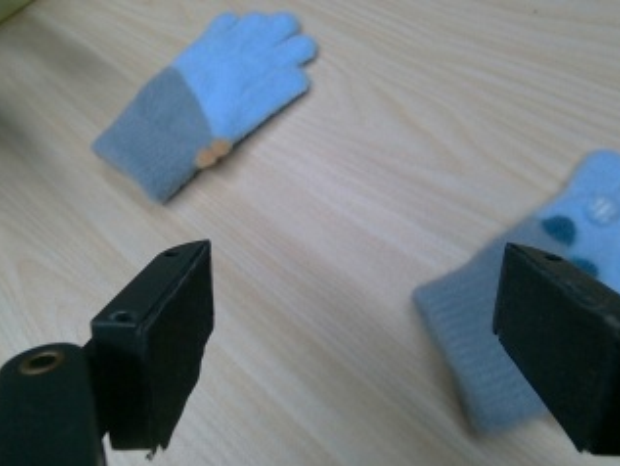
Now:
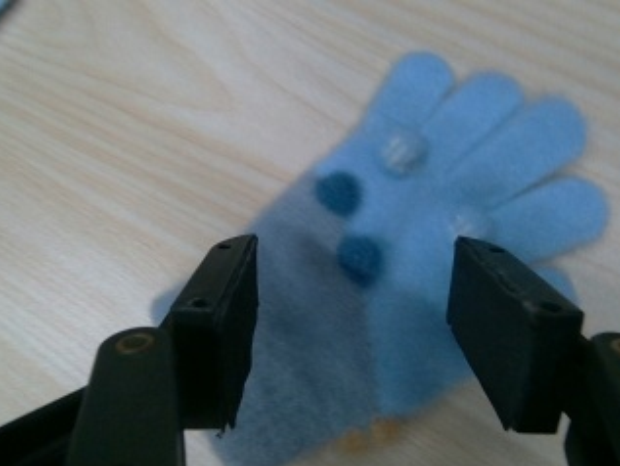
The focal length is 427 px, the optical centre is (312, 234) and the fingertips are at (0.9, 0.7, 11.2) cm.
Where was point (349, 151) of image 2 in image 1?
[562, 205]
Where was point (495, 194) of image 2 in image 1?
out of view
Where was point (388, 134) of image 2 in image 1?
[592, 197]
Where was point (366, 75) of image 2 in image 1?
[562, 162]
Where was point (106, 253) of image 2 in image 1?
[364, 259]
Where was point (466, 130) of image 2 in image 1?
out of view
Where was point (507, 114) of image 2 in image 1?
out of view
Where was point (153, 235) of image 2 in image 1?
[402, 250]
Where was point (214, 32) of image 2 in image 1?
[447, 124]
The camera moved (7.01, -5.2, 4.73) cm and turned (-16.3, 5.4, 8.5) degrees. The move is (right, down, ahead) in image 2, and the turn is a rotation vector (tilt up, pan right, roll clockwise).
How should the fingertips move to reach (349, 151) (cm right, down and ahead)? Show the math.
In image 1: (562, 205)
Lens distortion: small
With the camera's turn undone = (562, 205) rotated by (16.3, -5.4, -8.5) degrees = (510, 46)
Parallax in x = 510 - 349 = 161 px
Pixels from centre = 510 - 312 = 198 px
Depth = (focal length × move right - pixels from centre × move ahead) / parallax = (427 × 7.01 - 198 × 4.73) / 161 = (2993.27 - 936.54) / 161 = 2056.73 / 161 = 12.8 cm
Right of the camera = (x - centre x) × depth / focal length = (349 - 312) × 12.8 / 427 = 1.1 cm
Down from the camera = (y - centre y) × depth / focal length = (151 - 234) × 12.8 / 427 = -2.5 cm
Offset = (right, down, depth) - fingertips = (1.1, -2.5, 12.8) - (0.9, 0.7, 11.2) = (0.2, -3.2, 1.6) cm
Between the fingers? no
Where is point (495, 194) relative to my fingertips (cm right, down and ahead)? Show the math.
In image 1: out of view, so can't triangulate
Depth by eye ≈ 12.4 cm
Right of the camera = (x - centre x) × depth / focal length = (495 - 312) × 12.4 / 427 = 5.3 cm
Down from the camera = (y - centre y) × depth / focal length = (194 - 234) × 12.4 / 427 = -1.2 cm
Offset = (right, down, depth) - fingertips = (5.3, -1.2, 12.4) - (0.9, 0.7, 11.2) = (4.4, -1.9, 1.2) cm
Between the fingers? no
